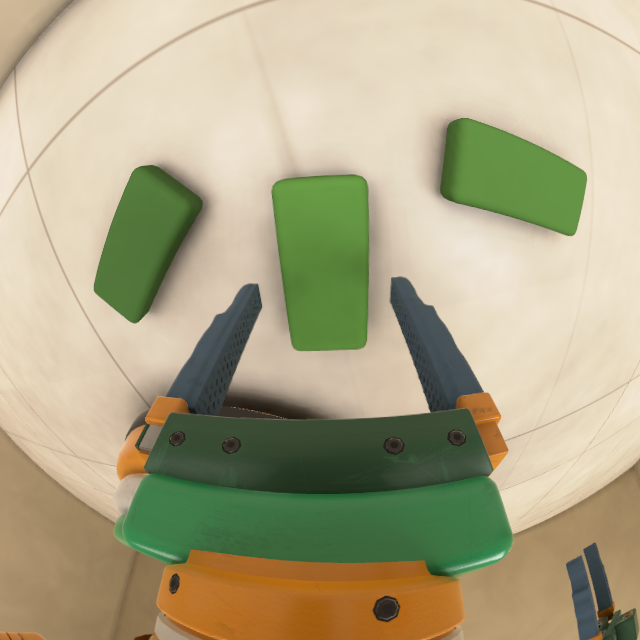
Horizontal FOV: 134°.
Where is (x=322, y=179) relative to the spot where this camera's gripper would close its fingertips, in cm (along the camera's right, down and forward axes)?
(-0.1, -7.3, -0.8)

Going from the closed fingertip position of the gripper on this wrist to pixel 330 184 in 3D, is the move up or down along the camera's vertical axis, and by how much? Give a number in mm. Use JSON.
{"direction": "up", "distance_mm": 69}

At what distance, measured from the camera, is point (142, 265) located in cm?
19.0

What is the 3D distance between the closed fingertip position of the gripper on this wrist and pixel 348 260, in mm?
34

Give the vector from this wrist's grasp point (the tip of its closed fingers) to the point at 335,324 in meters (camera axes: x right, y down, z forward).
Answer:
(0.009, 0.021, 0.046)

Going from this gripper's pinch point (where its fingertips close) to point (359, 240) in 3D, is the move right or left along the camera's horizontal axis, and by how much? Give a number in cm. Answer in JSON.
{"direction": "right", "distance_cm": 2.4}

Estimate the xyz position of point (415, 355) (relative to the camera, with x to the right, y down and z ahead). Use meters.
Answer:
(0.041, 0.015, 0.112)

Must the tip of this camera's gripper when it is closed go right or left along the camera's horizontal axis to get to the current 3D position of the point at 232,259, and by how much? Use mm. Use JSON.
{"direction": "left", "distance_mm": 77}

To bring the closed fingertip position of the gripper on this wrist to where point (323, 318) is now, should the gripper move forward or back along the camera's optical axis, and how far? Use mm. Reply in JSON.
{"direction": "forward", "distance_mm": 43}

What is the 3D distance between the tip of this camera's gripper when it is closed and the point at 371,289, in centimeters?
7.6

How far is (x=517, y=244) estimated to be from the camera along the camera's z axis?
0.652 ft

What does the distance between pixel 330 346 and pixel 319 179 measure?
130 mm

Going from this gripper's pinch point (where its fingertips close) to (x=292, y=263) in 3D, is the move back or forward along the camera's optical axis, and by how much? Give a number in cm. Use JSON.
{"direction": "forward", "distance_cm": 2.0}

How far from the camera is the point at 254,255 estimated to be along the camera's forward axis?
8.59 inches

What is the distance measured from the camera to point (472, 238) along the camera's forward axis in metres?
0.20

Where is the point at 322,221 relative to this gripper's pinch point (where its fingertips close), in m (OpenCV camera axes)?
(-0.001, -0.047, 0.004)

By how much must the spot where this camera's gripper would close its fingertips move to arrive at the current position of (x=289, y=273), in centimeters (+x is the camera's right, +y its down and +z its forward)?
(-2.5, -1.6, 2.5)

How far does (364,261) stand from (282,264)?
0.190 ft

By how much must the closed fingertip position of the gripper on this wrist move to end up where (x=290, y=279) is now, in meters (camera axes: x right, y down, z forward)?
(-0.024, -0.012, 0.027)

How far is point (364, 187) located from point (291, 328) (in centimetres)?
12.0
